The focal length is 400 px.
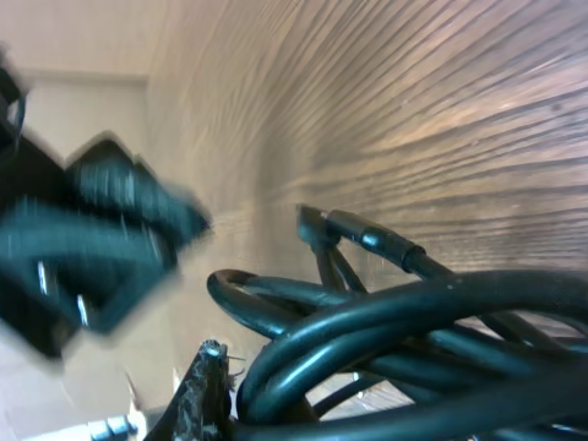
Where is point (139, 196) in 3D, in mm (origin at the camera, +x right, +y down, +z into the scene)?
(-58, -9, 144)

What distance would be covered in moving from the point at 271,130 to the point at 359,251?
148 millimetres

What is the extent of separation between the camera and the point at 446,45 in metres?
0.184

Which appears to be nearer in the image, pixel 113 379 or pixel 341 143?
pixel 341 143

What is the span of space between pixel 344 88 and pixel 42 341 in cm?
21.5

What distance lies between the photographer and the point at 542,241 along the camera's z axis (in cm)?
15.6

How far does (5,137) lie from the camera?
0.157 m

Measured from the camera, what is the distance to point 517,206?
6.43 inches

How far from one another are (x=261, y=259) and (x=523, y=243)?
0.256 meters

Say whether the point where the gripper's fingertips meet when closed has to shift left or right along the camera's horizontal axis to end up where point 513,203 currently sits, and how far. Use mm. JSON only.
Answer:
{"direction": "right", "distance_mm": 96}

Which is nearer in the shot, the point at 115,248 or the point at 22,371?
the point at 115,248

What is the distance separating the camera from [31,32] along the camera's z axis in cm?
64.8

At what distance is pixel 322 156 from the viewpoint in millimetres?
279

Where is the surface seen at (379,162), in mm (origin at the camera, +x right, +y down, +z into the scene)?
(47, -33, 230)

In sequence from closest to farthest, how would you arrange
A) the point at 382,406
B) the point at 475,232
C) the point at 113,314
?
1. the point at 113,314
2. the point at 475,232
3. the point at 382,406

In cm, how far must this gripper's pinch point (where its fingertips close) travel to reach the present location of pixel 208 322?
51.0

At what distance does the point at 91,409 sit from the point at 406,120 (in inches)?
33.33

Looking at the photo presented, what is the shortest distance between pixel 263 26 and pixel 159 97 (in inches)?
19.89

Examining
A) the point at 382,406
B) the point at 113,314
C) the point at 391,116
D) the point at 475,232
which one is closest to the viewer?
the point at 113,314

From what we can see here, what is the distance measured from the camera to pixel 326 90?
26.9 cm

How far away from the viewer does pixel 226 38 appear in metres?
0.423

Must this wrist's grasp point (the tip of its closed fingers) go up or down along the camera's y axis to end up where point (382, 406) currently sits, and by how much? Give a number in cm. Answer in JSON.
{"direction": "down", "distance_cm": 8.0}

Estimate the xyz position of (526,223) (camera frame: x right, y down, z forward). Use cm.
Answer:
(8.8, 0.1, 16.1)

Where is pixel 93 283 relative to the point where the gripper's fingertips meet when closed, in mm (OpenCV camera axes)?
(-73, -8, 63)

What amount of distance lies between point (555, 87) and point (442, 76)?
5.0 centimetres

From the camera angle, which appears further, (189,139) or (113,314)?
(189,139)

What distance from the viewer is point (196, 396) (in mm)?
68
